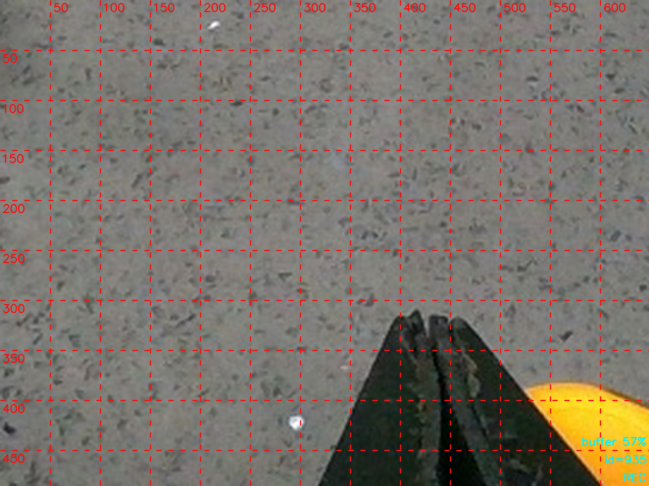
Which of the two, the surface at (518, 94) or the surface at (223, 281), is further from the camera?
The surface at (518, 94)
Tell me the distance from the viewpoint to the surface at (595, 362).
21.9 centimetres
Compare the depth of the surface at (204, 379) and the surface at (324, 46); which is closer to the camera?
The surface at (204, 379)
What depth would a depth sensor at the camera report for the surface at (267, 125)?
24.8 centimetres
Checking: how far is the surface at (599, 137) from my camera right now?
25.2 centimetres
